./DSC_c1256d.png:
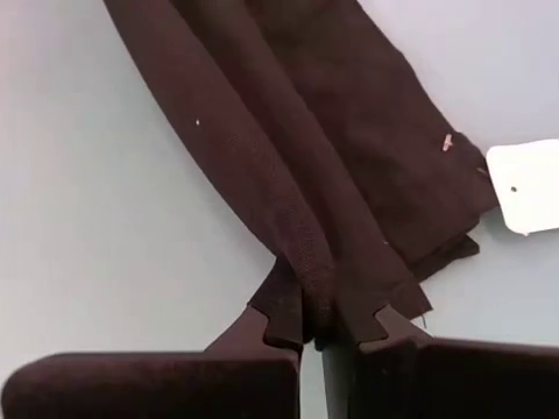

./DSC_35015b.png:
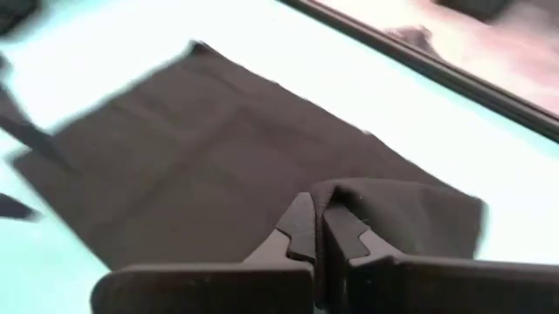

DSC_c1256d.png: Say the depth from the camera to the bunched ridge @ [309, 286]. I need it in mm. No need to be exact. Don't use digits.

Eighty-seven millimetres.

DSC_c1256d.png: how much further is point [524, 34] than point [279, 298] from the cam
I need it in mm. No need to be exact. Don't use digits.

Eighty-one millimetres.

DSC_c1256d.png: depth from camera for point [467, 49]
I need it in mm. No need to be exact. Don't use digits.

One hundred sixty-one millimetres.

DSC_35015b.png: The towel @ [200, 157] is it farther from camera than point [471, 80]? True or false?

False.

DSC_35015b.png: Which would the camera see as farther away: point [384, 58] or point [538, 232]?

Point [384, 58].

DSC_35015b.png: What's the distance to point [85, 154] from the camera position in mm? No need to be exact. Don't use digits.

Two hundred fifty-three millimetres.

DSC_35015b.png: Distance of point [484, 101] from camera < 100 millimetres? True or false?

False.

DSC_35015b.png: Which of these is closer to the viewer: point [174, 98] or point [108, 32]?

Point [174, 98].

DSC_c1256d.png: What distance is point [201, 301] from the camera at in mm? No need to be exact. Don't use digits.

One hundred fifty-three millimetres.

